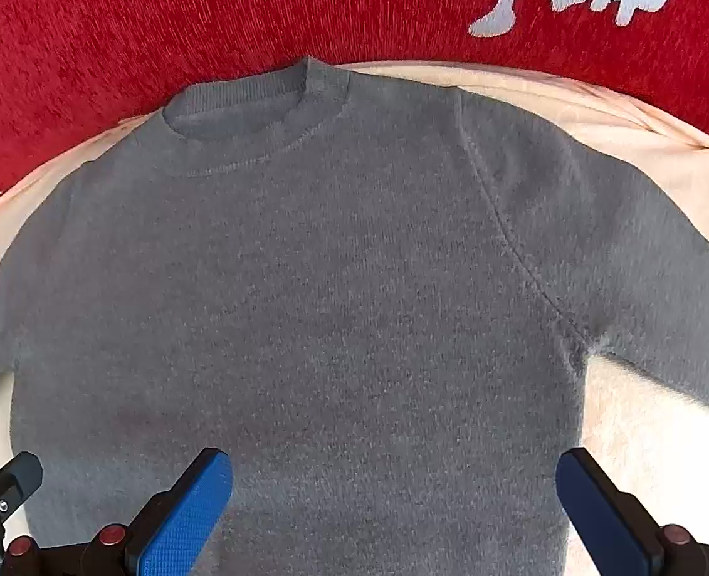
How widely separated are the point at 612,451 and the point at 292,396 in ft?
0.598

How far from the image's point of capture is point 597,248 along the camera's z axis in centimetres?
20.1

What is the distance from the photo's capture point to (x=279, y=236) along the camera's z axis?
0.227m

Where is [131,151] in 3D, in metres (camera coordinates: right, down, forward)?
(-0.192, -0.123, 0.279)

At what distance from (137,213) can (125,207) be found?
0.020 m

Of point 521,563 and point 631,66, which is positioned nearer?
point 521,563

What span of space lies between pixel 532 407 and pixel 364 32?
0.258 m

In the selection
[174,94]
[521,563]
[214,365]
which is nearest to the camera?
[521,563]

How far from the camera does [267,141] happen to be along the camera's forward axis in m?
0.256

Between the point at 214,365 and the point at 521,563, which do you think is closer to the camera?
the point at 521,563

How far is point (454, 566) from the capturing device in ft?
0.491

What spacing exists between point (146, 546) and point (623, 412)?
23.0 centimetres

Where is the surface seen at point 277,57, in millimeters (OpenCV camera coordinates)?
(-60, -171, 247)

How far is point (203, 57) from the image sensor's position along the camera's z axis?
0.764 feet

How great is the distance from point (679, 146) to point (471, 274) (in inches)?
10.19

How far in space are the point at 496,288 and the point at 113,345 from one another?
24.2 centimetres

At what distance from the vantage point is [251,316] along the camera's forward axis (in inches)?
8.33

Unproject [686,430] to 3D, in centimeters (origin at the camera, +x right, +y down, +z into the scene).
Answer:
(20.5, 8.1, 16.1)

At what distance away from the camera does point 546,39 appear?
0.210m

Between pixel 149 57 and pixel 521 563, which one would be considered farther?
pixel 149 57

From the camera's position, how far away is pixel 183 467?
0.187 metres

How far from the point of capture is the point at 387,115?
9.85 inches

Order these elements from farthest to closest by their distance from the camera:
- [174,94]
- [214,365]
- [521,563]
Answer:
[174,94], [214,365], [521,563]
